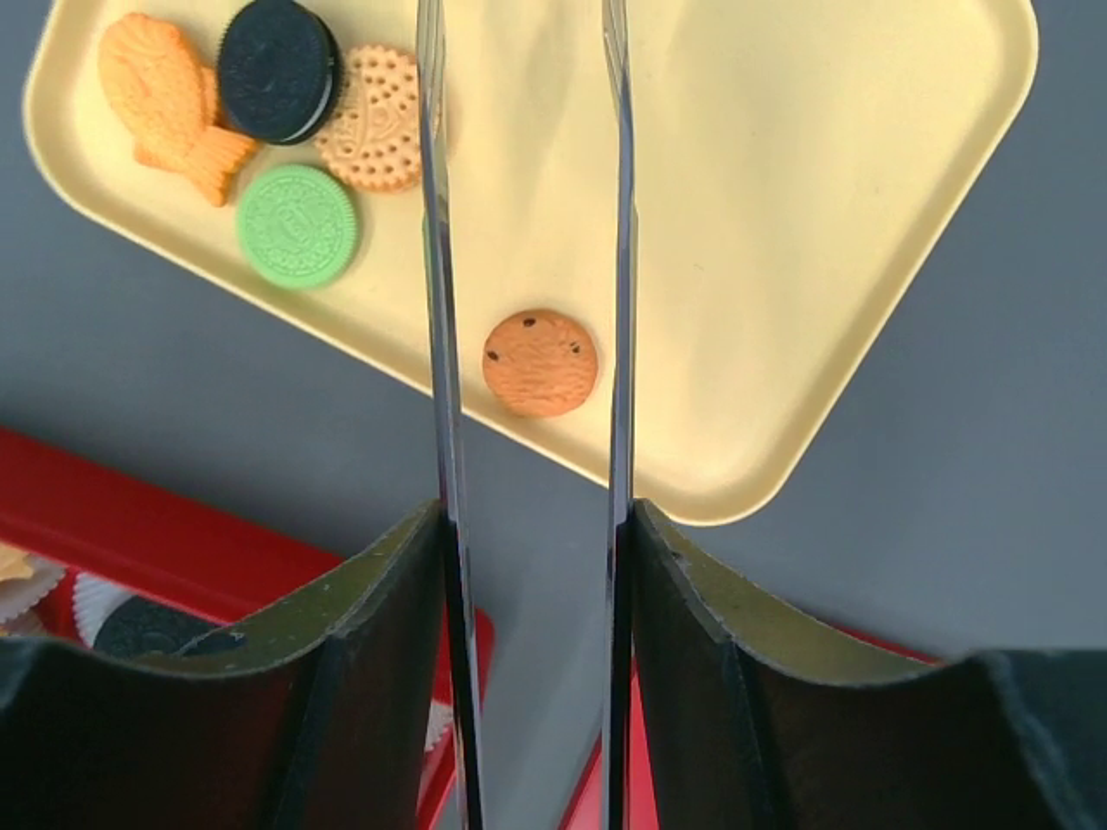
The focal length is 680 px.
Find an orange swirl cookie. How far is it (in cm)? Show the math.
Position in the image: (367, 146)
Endpoints: (363, 47), (369, 191)
Span in pixels = sqrt((369 - 363)^2 + (191 - 47)^2) = 144 px
Actual span ≈ 4.7 cm
Depth = focal length * actual span / span in pixels = 680 * 4.7 / 144 = 22.2 cm
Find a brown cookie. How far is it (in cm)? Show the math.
Position in the image: (540, 353)
Endpoints: (483, 363), (597, 363)
Span in pixels = 597 - 483 = 114 px
Actual span ≈ 4.3 cm
Depth = focal length * actual span / span in pixels = 680 * 4.3 / 114 = 25.6 cm
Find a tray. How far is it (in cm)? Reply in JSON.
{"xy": [817, 134], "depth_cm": 24.4}
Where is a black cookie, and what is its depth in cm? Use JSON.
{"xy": [279, 68], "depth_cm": 22.2}
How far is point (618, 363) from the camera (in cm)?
26.0
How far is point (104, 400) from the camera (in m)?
0.268
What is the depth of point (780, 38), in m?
0.237
